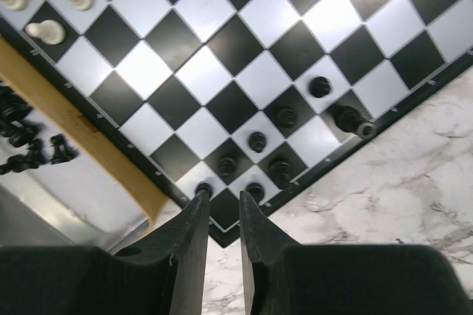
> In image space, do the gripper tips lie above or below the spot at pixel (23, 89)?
The gripper tips appear below the spot at pixel (23, 89) in the picture.
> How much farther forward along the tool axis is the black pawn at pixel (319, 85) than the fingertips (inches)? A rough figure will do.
The black pawn at pixel (319, 85): 4 in.
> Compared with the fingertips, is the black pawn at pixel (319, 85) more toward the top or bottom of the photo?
The black pawn at pixel (319, 85) is nearer the top of the photo than the fingertips.
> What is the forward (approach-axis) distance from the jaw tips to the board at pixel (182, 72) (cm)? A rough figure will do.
I'd say 11 cm.
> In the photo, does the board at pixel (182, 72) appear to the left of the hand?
yep
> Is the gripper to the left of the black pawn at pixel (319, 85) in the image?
yep
